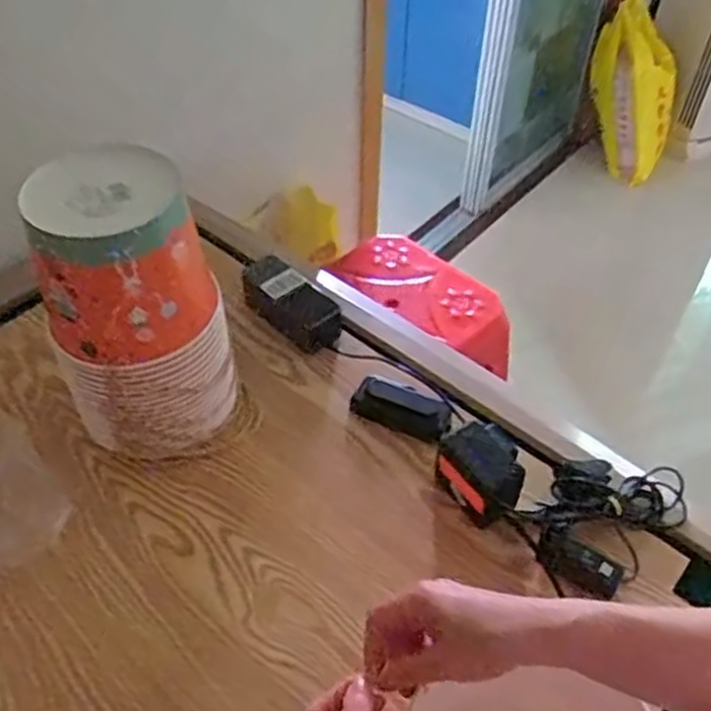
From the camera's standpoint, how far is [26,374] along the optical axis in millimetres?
823

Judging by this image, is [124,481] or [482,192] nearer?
[124,481]

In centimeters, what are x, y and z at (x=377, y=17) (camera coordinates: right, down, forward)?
(4.0, -61.8, 136.8)

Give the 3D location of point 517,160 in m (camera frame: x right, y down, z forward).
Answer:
(0.455, -0.548, 2.089)

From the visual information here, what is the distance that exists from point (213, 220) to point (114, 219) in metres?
0.425

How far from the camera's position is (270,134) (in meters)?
1.328

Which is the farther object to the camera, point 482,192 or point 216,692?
point 482,192

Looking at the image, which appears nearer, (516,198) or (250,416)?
(250,416)

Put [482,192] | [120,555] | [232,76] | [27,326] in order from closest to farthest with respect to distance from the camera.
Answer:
1. [120,555]
2. [27,326]
3. [232,76]
4. [482,192]

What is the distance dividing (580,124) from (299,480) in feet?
5.467

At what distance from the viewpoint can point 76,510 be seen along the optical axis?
683 mm

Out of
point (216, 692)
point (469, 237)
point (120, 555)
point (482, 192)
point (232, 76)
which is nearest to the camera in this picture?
point (216, 692)

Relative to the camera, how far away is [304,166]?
54.44 inches

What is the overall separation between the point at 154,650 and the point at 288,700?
0.391 feet

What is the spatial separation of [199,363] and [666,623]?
1.472ft

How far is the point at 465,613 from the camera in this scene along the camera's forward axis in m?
0.461

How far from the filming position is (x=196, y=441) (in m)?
0.763

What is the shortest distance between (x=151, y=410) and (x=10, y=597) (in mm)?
195

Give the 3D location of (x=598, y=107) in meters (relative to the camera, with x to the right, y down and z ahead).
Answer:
(0.662, -0.675, 2.024)

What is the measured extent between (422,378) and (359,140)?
730 mm

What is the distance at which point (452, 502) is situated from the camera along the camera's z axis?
70.7cm

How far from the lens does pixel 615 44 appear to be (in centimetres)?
186.5

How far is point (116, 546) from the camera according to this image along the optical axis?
67.2 centimetres
